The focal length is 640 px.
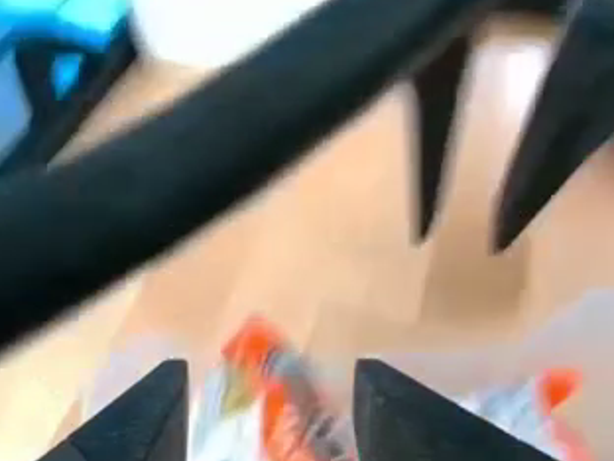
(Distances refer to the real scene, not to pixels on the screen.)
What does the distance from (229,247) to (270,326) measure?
5.9cm

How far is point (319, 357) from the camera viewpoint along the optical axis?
30.6 centimetres

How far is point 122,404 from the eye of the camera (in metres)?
0.082

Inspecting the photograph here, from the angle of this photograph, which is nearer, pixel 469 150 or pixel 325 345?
pixel 325 345

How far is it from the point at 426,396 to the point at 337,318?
234mm

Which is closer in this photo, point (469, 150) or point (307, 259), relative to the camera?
point (307, 259)

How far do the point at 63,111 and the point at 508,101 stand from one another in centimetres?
30.4

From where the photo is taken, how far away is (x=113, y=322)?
314 millimetres

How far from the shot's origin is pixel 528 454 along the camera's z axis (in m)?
0.075

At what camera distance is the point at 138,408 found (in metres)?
0.081

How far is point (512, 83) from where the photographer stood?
18.89 inches

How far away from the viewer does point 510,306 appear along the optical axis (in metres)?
0.334

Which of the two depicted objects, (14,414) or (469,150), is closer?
(14,414)

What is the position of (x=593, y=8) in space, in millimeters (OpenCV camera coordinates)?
(73, -57, 183)

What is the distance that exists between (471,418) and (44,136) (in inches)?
14.96

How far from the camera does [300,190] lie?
393 mm

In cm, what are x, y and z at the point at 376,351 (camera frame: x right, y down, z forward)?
(3.2, 5.8, 31.0)
